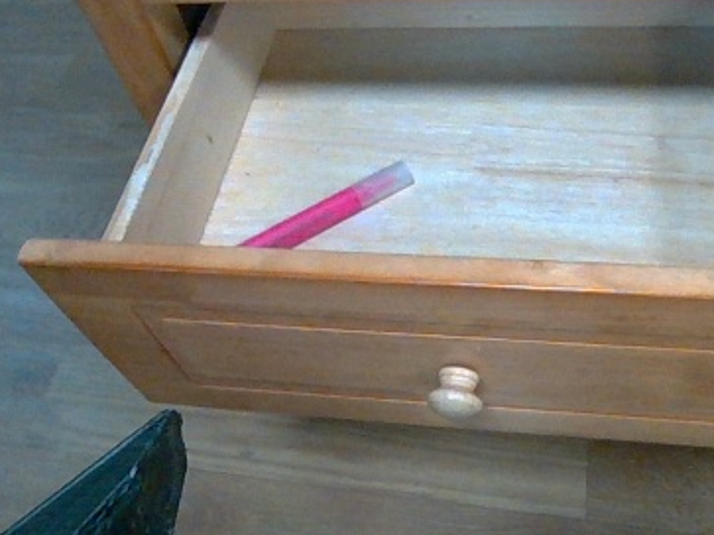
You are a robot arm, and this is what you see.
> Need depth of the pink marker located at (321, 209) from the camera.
About 0.450 meters.
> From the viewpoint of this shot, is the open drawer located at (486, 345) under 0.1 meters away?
No.
